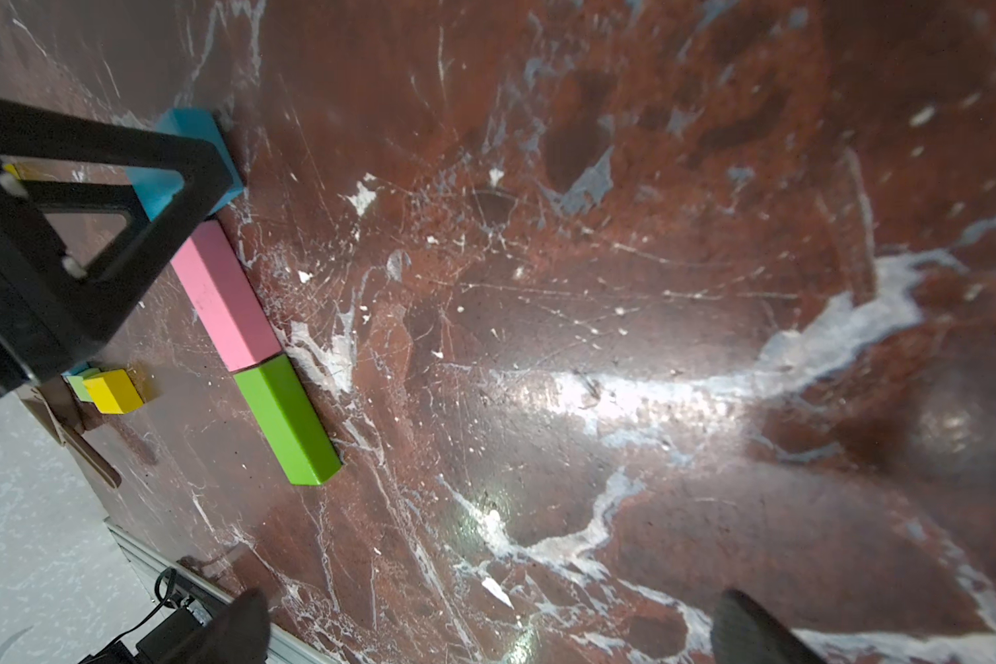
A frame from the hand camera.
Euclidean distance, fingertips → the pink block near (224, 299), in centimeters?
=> 16.9
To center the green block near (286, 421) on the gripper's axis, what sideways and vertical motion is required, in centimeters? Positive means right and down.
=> [-9.5, 3.1]
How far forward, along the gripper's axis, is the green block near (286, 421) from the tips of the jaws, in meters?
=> 0.108
